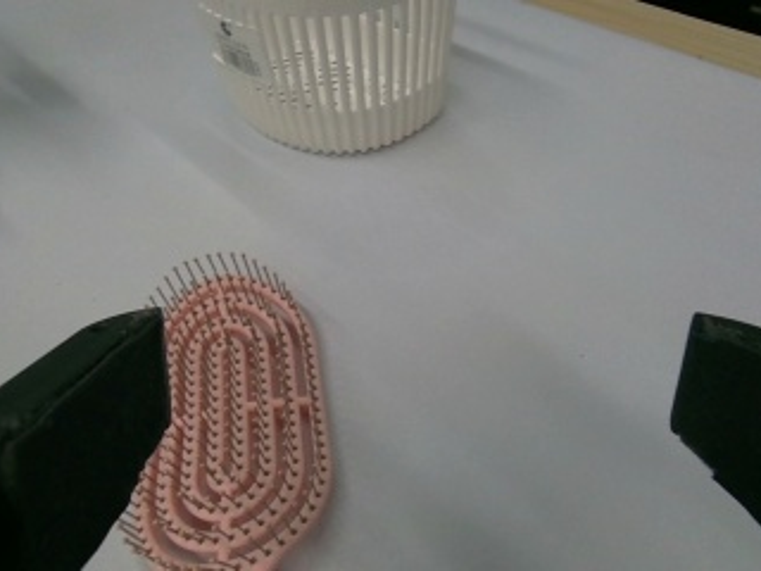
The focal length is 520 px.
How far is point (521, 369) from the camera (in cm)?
21.0
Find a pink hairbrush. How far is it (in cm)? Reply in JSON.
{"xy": [234, 486], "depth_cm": 17.7}
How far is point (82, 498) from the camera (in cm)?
6.4
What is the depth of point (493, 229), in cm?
25.7
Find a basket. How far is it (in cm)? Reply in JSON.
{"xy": [331, 65], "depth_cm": 25.1}
